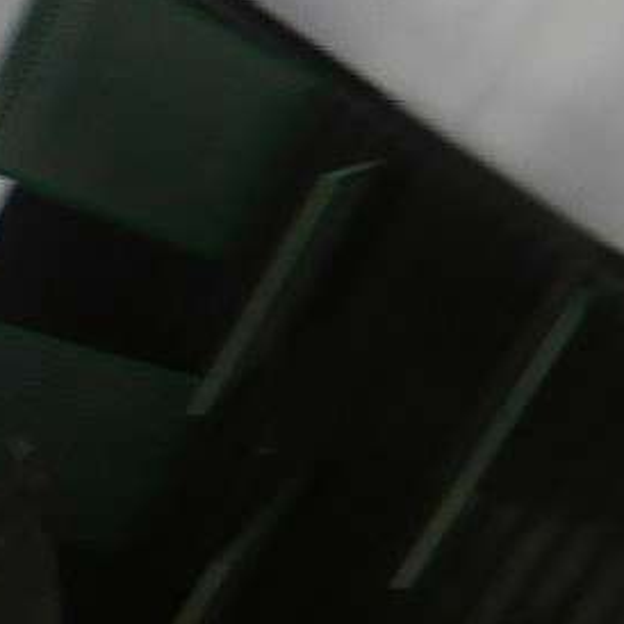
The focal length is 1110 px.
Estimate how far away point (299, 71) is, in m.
0.303
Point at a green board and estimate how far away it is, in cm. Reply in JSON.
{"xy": [128, 105], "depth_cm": 28.0}
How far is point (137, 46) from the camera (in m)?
0.275
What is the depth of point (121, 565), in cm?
32.0
